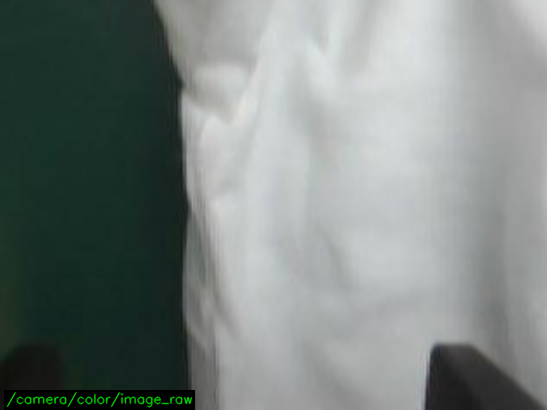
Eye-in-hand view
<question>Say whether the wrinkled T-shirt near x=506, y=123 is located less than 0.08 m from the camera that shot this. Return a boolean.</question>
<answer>False</answer>
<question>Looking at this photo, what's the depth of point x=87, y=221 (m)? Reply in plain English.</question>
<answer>The depth is 0.145 m.</answer>
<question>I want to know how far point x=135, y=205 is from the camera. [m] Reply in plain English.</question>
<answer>0.145 m or so.</answer>
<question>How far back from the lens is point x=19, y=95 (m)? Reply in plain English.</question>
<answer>Roughly 0.142 m from the viewpoint.</answer>
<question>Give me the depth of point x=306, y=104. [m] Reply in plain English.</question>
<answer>I'd say 0.138 m.</answer>
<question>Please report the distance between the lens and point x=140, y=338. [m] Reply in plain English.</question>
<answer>Approximately 0.147 m.</answer>
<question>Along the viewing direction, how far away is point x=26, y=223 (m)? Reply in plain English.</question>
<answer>It's about 0.144 m away.</answer>
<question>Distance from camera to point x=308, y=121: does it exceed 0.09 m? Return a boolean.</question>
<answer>True</answer>
